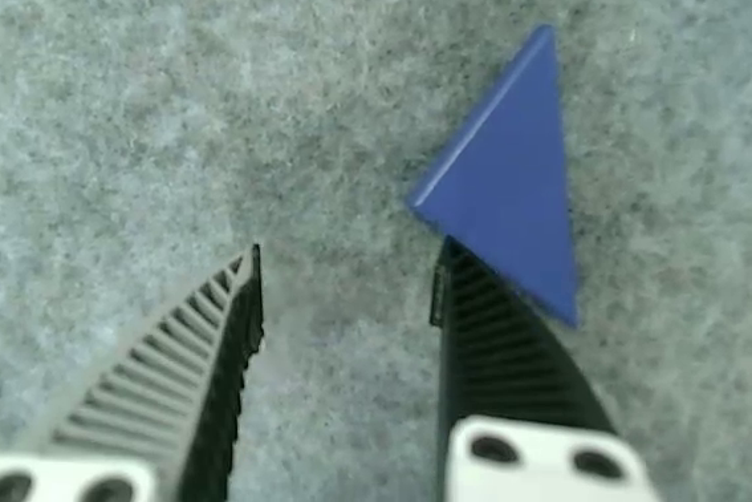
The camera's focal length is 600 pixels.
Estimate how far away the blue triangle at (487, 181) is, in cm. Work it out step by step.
Actual size ≈ 3.3 cm
Edges: (415, 188), (566, 174)
Size in the image = √((566 − 415)² + (188 − 174)²) = 152 px
Distance from the camera = focal length × actual size ÷ size in the image = 600 × 3.3 ÷ 152 = 13.0 cm
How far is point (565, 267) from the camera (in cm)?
13.5
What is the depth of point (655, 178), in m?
0.144
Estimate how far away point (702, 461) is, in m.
0.154
